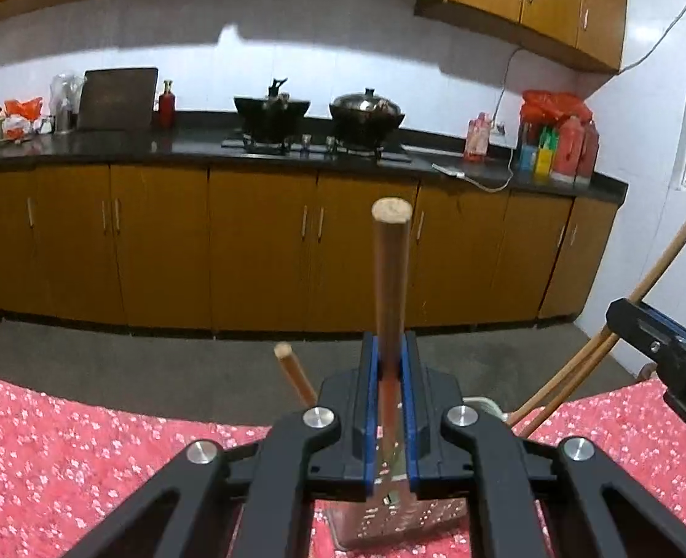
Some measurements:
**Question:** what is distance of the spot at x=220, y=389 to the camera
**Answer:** Approximately 49.9 in.

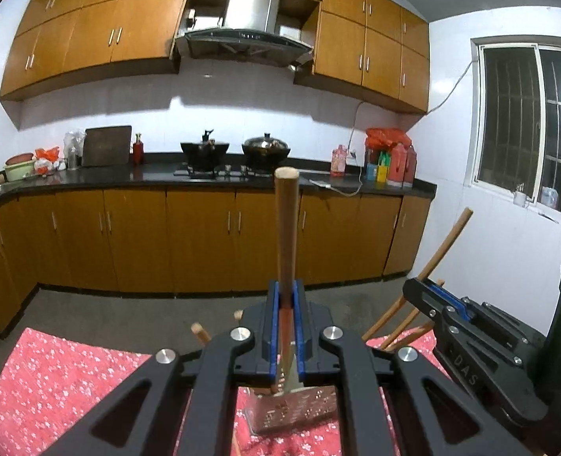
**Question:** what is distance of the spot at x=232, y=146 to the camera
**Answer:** Approximately 66.8 in.

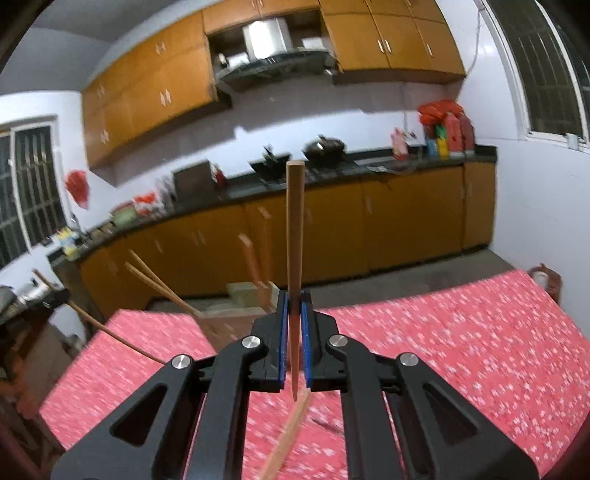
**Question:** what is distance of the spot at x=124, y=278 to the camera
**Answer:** Approximately 57.9 in.

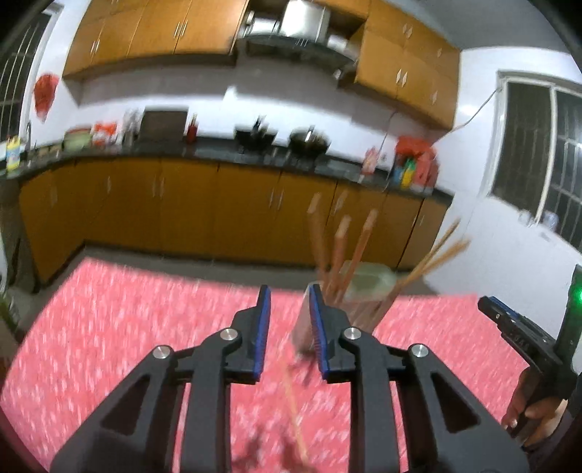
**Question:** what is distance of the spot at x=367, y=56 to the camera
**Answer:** Approximately 46.5 in.

